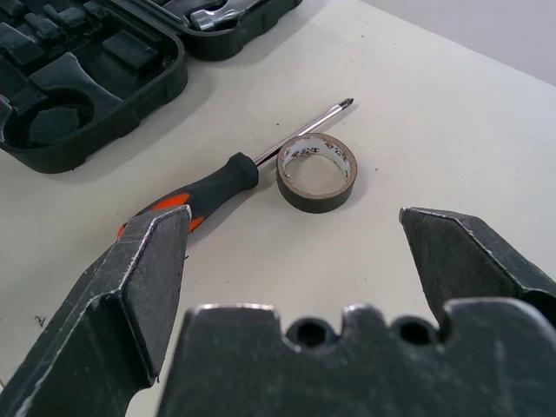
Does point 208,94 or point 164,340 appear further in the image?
point 208,94

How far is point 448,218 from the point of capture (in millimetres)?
78

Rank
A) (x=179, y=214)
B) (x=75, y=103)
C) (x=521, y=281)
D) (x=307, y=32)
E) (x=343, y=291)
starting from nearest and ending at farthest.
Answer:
(x=521, y=281)
(x=179, y=214)
(x=343, y=291)
(x=75, y=103)
(x=307, y=32)

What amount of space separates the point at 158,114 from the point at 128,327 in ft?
0.722

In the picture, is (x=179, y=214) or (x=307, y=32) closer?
(x=179, y=214)

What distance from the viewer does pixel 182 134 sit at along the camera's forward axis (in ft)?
0.803

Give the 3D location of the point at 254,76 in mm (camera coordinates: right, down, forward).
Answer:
(-14, -103, 273)

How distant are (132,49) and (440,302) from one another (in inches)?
10.96

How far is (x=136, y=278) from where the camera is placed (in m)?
0.063

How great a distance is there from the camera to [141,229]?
0.073 m

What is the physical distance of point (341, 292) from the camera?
0.632ft

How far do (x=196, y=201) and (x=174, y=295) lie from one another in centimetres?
11.8

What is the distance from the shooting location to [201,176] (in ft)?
0.754

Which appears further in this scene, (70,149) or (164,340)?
(70,149)

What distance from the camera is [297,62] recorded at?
28.1 centimetres

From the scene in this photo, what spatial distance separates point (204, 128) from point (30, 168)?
4.45 inches

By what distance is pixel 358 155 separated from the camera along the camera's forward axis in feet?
0.786

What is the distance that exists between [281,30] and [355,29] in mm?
66

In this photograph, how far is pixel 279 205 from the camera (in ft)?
0.725

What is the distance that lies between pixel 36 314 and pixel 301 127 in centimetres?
19.8

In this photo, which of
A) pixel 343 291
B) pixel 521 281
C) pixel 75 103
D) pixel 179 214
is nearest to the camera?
pixel 521 281

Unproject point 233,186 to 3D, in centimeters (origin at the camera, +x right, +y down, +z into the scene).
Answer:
(-2.4, -1.3, 21.1)

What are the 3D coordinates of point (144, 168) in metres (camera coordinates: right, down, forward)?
(-0.085, -0.025, 0.230)
